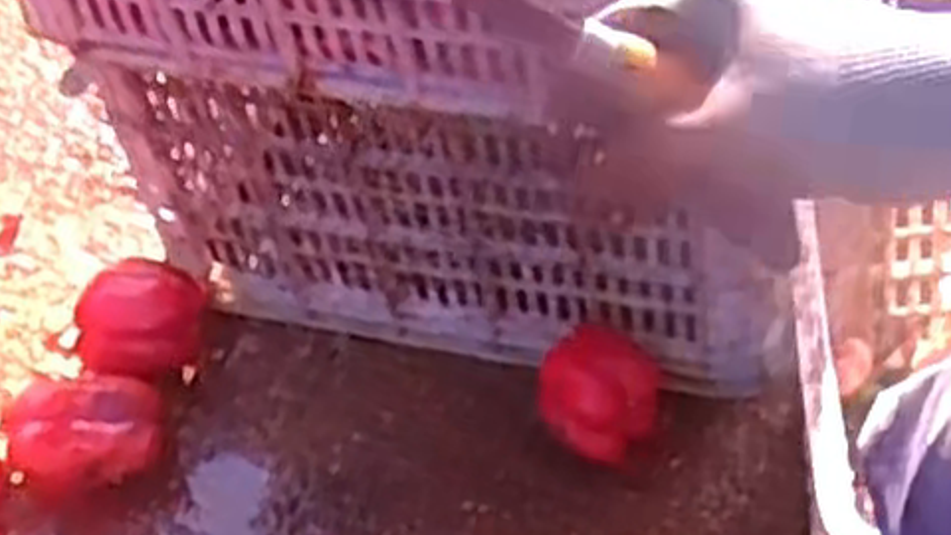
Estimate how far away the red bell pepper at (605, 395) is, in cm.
104.1
